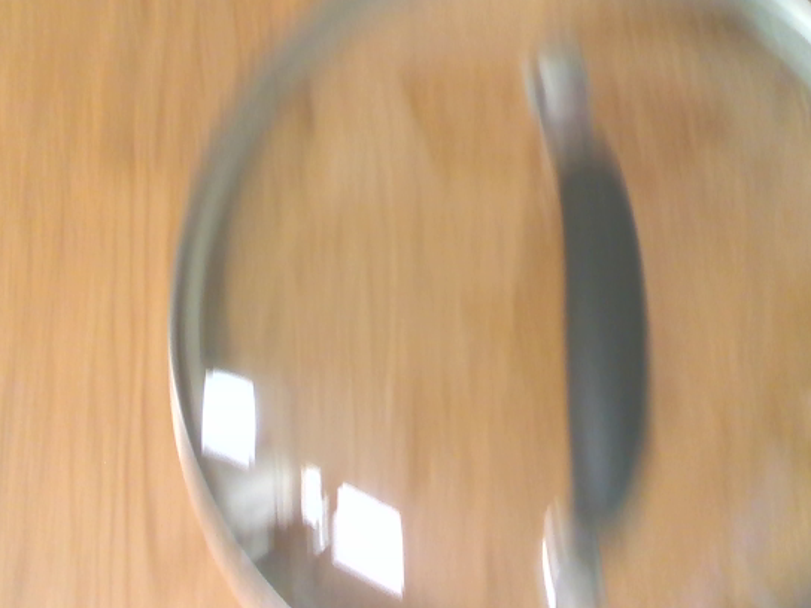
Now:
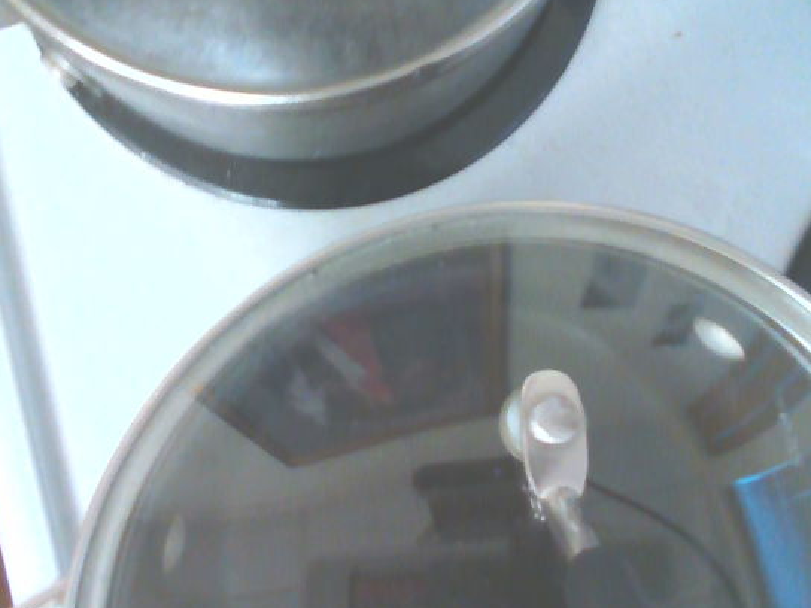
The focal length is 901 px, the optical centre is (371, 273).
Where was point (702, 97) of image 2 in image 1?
out of view
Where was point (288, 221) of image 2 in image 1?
out of view
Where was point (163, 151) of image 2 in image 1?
out of view
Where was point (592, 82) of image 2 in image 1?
out of view
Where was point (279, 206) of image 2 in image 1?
out of view
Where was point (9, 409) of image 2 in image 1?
out of view
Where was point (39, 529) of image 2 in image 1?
out of view
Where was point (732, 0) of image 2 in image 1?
out of view
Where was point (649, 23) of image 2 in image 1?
out of view
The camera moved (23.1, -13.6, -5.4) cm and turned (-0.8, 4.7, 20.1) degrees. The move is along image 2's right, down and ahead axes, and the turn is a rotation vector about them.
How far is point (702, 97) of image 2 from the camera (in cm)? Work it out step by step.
In image 1: out of view, so can't triangulate
Depth by eye ≈ 28.9 cm
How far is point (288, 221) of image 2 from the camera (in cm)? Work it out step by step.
In image 1: out of view, so can't triangulate
Depth by eye ≈ 28.3 cm
